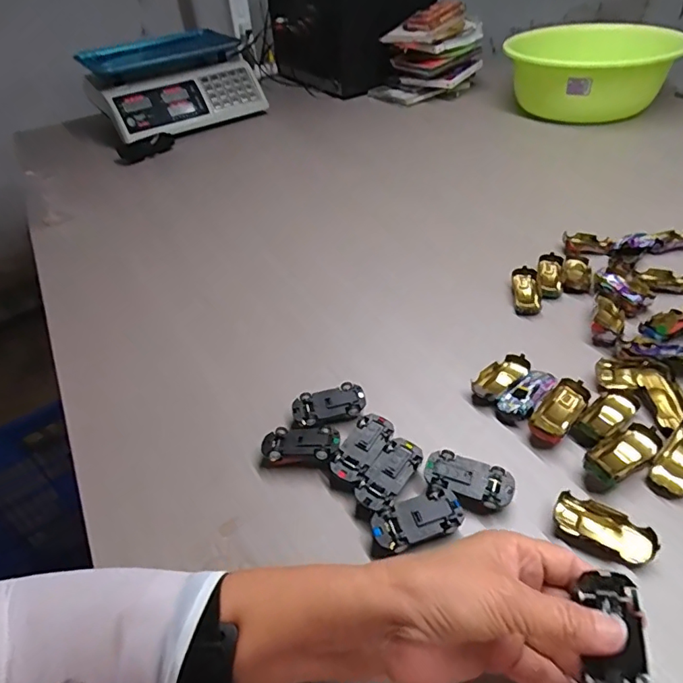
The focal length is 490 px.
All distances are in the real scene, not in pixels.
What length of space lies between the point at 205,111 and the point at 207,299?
468mm

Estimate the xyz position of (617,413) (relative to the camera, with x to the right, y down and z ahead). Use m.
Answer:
(0.237, 0.062, 0.424)

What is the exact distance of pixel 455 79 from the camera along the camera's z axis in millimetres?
1096

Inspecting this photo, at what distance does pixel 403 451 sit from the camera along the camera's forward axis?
1.294 ft

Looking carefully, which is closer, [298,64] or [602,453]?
[602,453]

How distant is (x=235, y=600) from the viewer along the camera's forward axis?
0.267m

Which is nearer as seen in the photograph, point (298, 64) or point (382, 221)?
point (298, 64)

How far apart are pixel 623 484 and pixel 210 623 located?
0.310 meters

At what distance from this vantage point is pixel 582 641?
23.7cm

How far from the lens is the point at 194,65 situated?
108.3cm

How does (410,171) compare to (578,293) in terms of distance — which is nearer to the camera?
(578,293)

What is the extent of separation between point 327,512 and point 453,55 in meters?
1.012

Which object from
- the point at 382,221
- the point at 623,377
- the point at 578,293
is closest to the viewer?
the point at 623,377

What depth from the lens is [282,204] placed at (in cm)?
131.0

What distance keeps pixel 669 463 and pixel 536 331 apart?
185 millimetres

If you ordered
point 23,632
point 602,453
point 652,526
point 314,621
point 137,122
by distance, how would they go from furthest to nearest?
point 137,122 → point 602,453 → point 652,526 → point 23,632 → point 314,621

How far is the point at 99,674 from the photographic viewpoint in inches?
10.14

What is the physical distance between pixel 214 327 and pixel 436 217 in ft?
2.239

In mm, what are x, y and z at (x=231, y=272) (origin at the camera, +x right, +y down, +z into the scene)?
(-303, -190, 1358)

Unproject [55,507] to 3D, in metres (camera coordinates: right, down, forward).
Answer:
(-0.600, 0.349, 1.036)

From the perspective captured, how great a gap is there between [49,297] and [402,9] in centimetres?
102.9

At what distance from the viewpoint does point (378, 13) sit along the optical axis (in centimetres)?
112.6

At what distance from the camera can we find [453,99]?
45.82 inches
